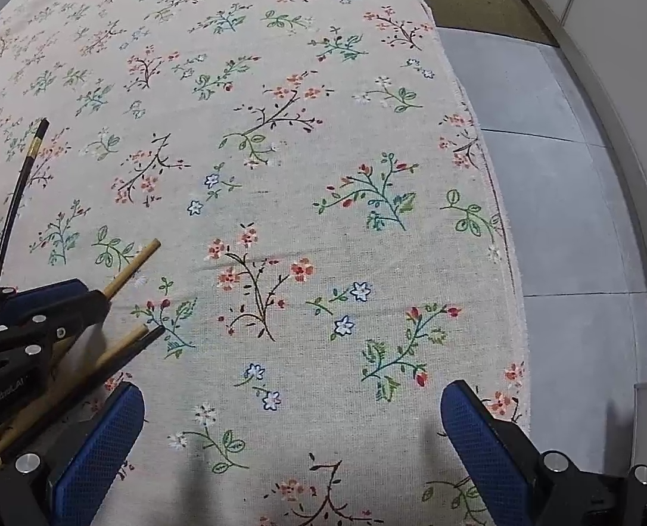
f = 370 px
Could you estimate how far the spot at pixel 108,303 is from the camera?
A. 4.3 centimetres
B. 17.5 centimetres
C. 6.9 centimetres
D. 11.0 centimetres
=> B. 17.5 centimetres
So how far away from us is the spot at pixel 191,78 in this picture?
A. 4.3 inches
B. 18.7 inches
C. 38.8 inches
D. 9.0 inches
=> D. 9.0 inches
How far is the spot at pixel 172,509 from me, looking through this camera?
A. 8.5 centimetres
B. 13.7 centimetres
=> B. 13.7 centimetres
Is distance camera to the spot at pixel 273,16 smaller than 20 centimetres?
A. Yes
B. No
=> B. No
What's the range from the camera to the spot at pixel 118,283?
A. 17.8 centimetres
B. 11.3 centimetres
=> A. 17.8 centimetres
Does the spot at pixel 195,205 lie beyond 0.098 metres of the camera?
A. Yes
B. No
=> A. Yes
